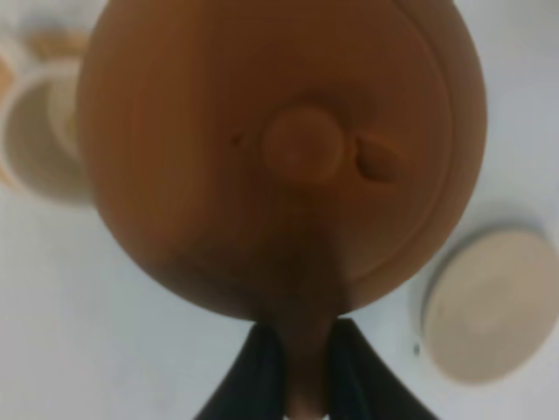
**Question:** Distance from the surface at [548, 132] to the loop handle near [301, 372]?
A: 11.1 inches
B: 2.9 inches
C: 5.6 inches
**Answer:** A

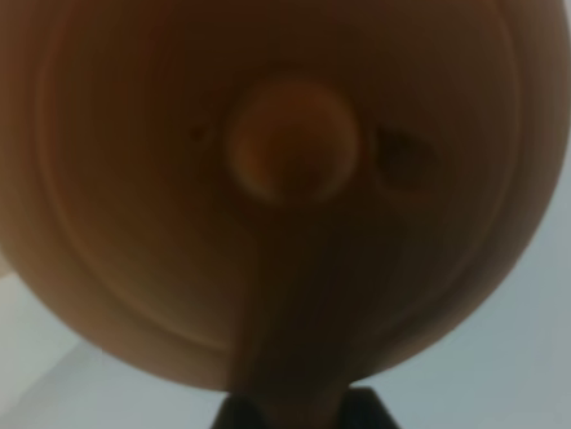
**Question:** Distance from the surface at [353, 399] to the surface at [550, 403]?
A: 20.9 inches
B: 13.9 inches
**Answer:** B

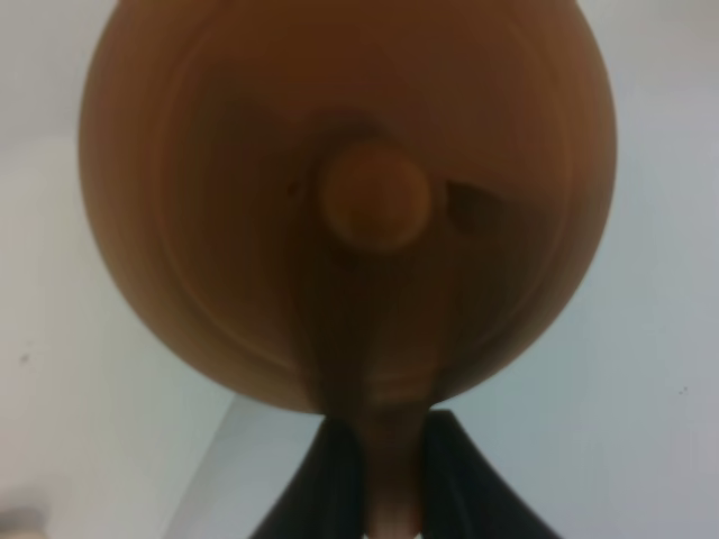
**Question:** Distance from the surface at [101, 482] to the surface at [703, 157]?
A: 14.0 inches
B: 61.6 inches
C: 29.3 inches
D: 6.7 inches
**Answer:** A

